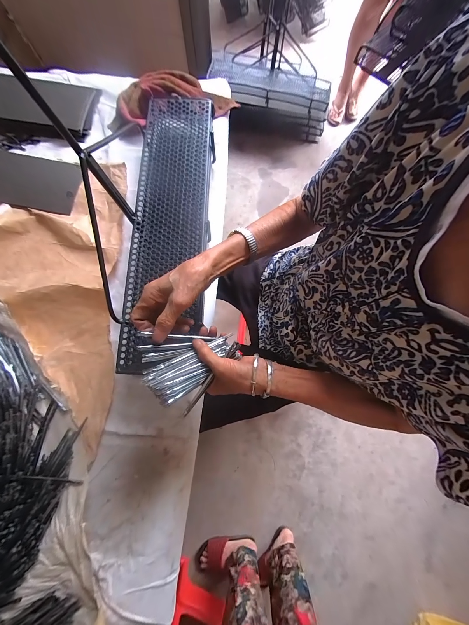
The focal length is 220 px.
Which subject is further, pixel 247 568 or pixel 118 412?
pixel 247 568

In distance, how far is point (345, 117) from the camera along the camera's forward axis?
132.9cm

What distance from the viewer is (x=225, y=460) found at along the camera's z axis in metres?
0.98

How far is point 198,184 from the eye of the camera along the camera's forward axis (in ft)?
1.57

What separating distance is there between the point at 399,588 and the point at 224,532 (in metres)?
0.79

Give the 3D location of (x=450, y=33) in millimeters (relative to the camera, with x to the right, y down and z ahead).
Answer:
(148, -190, 151)

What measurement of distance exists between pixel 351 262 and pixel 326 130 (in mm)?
1536

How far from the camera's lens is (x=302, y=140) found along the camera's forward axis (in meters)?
1.36

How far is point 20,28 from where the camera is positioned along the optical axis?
1.17 meters

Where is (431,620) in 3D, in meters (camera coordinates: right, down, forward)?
(0.771, 1.211, 0.867)

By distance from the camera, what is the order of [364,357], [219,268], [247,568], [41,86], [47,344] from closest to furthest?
[364,357] < [219,268] < [47,344] < [41,86] < [247,568]

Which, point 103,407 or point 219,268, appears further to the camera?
point 103,407

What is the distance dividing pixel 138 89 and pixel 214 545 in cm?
159.3

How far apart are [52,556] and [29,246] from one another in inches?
24.95

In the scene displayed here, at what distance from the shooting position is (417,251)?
0.17 metres

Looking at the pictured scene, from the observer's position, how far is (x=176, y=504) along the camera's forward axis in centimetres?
41.8

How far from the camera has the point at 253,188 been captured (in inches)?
52.93

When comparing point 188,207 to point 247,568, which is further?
point 247,568

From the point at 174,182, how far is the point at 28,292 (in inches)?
15.72

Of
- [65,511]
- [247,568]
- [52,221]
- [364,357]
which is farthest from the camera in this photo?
[247,568]

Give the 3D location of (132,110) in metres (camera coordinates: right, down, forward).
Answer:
(-0.291, -0.575, 0.631)

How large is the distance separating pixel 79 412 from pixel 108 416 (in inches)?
2.26

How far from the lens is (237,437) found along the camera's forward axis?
998 mm
